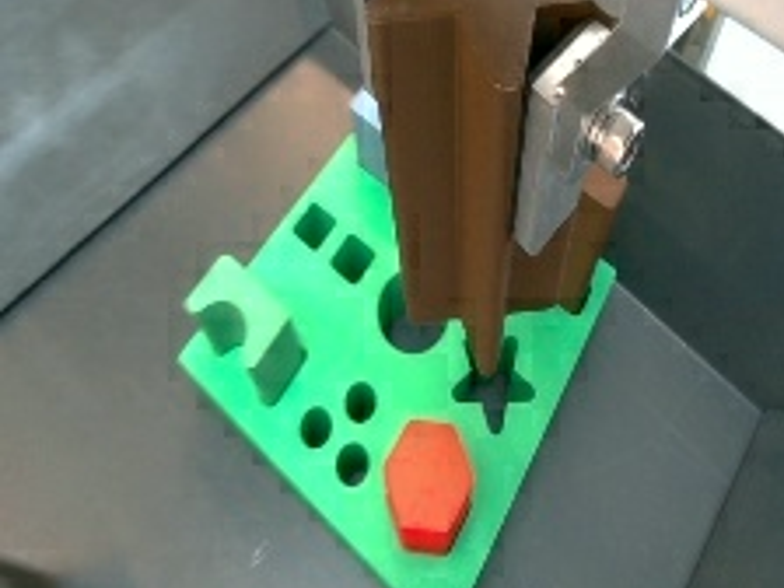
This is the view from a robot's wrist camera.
The red hexagonal peg width?
a) 0.079 m
b) 0.135 m
c) 0.027 m
d) 0.046 m
-> d
So how far is the red hexagonal peg at pixel <428, 470> from the green board at pixel <295, 344>?
a) 0.055 m
b) 0.246 m
c) 0.520 m
d) 0.117 m
-> d
Guess how far the green board is from the lens.
a) 0.363 m
b) 0.185 m
-> a
